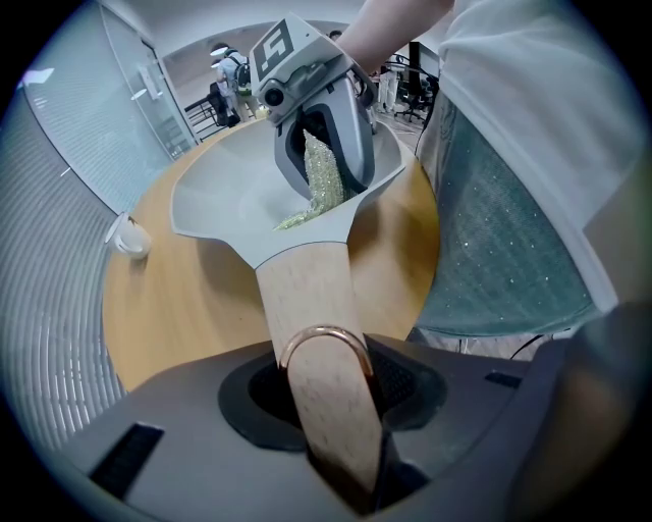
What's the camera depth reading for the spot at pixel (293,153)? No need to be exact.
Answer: From the look of it, the spot at pixel (293,153) is 5 inches from the camera.
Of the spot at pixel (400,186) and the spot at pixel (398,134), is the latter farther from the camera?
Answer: Yep.
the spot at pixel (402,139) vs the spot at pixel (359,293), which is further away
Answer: Depth comparison of the spot at pixel (402,139) and the spot at pixel (359,293): the farther is the spot at pixel (402,139).
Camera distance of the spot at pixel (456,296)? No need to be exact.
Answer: From the viewpoint of this photo, the spot at pixel (456,296) is 6 inches away.
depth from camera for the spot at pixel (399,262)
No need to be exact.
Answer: The spot at pixel (399,262) is at a depth of 7 inches.
